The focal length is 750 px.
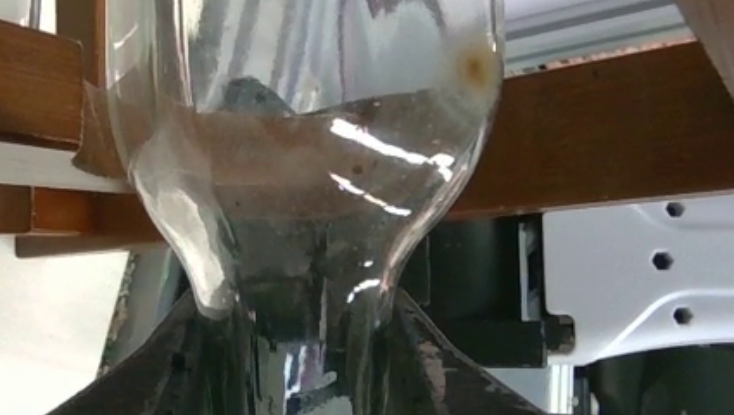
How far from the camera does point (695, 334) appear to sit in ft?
0.820

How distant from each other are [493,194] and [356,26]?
0.079 m

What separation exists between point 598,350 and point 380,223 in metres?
0.166

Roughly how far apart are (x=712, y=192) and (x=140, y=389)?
0.374 feet

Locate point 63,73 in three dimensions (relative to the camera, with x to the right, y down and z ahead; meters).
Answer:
(-0.042, -0.018, 0.099)

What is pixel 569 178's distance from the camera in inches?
6.32

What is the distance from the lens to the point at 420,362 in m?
0.104

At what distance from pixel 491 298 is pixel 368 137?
0.155 metres

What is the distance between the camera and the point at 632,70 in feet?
0.512

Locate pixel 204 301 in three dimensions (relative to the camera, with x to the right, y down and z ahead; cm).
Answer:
(-2.4, 1.4, 11.0)

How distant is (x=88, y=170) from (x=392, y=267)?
5.1cm

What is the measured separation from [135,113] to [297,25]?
0.025 metres

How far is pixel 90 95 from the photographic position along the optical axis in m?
0.109

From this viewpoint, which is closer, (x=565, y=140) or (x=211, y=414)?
(x=211, y=414)

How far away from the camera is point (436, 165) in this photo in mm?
106

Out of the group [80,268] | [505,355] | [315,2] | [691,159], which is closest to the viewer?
[315,2]

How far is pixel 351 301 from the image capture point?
0.109 meters

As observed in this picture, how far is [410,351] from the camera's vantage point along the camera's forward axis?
108mm

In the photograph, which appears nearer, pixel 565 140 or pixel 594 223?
pixel 565 140

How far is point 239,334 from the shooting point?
0.107 meters

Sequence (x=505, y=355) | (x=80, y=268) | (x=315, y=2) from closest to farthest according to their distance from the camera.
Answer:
(x=315, y=2) → (x=505, y=355) → (x=80, y=268)

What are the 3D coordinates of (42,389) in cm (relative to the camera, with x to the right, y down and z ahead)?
(-11.4, 6.4, 25.3)

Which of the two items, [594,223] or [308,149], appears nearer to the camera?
[308,149]
